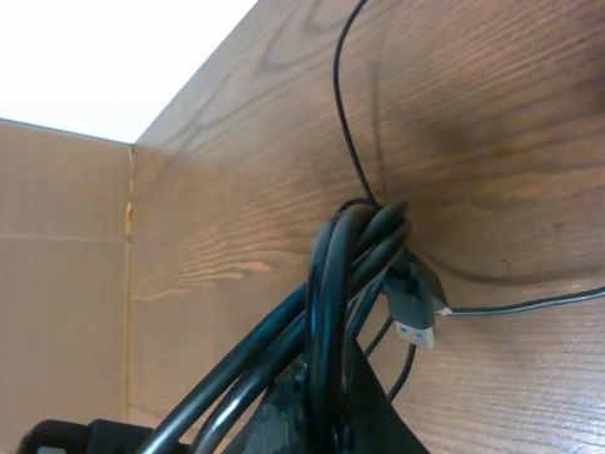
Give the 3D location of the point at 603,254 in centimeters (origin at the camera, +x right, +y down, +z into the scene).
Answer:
(16.1, 1.5, 21.2)

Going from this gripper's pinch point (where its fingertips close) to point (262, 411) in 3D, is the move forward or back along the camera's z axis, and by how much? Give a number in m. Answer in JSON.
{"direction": "back", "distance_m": 0.029}

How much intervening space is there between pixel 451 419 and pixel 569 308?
11.0 cm

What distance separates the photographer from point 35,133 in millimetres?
797

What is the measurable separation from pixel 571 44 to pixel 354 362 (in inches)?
9.78

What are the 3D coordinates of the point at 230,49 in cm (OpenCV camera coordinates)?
(-10.2, -25.0, 57.9)

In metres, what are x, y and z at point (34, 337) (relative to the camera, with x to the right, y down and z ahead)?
(-0.471, 0.194, 0.732)

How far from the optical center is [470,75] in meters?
0.281

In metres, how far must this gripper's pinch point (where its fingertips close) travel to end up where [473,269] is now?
0.207

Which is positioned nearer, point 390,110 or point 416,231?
point 416,231

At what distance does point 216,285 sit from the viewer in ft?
1.811

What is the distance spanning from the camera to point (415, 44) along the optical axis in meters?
0.322

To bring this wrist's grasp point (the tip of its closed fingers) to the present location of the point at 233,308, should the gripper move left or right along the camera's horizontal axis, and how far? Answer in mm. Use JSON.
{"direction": "left", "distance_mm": 88}

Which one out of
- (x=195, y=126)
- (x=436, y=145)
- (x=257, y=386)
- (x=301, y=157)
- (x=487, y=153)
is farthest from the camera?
(x=195, y=126)

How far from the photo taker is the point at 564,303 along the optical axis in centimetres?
22.5

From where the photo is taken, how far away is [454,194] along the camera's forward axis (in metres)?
0.285

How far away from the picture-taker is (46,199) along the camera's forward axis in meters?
0.786

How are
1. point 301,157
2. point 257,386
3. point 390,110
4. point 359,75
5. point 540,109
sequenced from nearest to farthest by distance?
point 257,386 → point 540,109 → point 390,110 → point 359,75 → point 301,157

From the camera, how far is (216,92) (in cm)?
60.0

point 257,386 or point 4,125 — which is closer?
point 257,386

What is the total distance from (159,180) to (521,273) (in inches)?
25.86

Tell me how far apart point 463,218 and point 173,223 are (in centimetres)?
52.1

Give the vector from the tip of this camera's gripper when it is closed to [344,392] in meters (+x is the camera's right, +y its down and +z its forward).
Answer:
(0.004, -0.005, -0.023)

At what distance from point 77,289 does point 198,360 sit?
36.2 centimetres

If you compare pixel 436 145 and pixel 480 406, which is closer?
pixel 480 406

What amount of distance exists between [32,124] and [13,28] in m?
0.281

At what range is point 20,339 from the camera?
2.357ft
